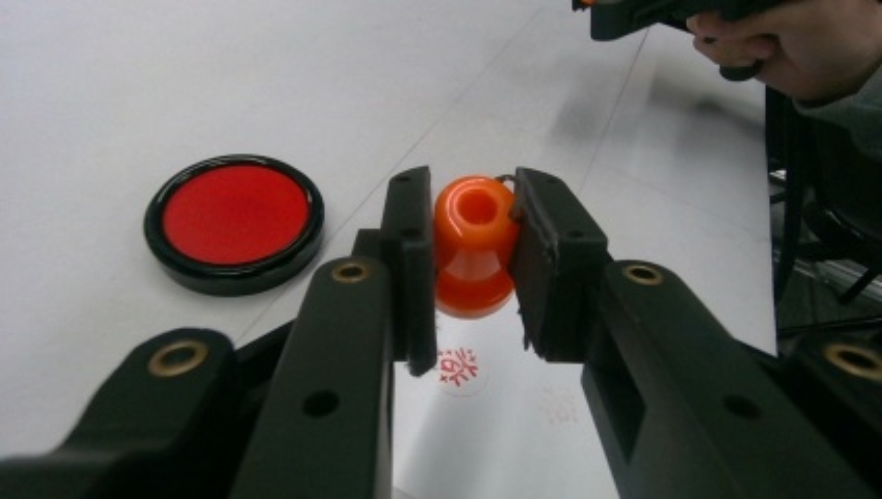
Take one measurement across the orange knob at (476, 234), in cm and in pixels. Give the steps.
Actual size ≈ 3.3 cm
Edges: (476, 177), (476, 317)
Apparent size = 317 - 177 = 140 px
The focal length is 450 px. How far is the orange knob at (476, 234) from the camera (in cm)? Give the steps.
Distance from the camera = focal length · actual size / apparent size = 450 · 3.3 / 140 = 10.6 cm
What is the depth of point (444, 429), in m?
0.16
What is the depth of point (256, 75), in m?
0.26
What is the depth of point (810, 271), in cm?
121.7
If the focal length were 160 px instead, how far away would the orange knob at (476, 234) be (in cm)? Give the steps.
Distance from the camera = focal length · actual size / apparent size = 160 · 3.3 / 140 = 3.8 cm
